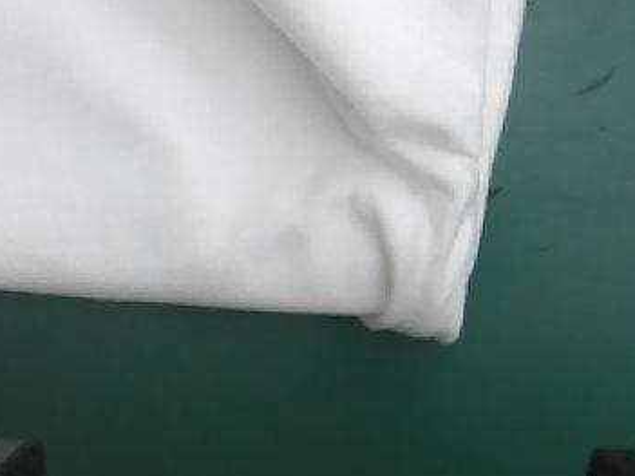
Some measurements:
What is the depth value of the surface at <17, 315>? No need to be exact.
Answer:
About 21cm
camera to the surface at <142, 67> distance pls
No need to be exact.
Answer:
About 20cm
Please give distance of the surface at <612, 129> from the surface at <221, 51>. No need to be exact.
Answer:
About 9cm
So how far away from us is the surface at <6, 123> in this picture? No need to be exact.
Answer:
About 20cm
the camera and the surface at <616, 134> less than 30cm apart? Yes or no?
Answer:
Yes
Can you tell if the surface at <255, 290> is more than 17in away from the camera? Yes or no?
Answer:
No
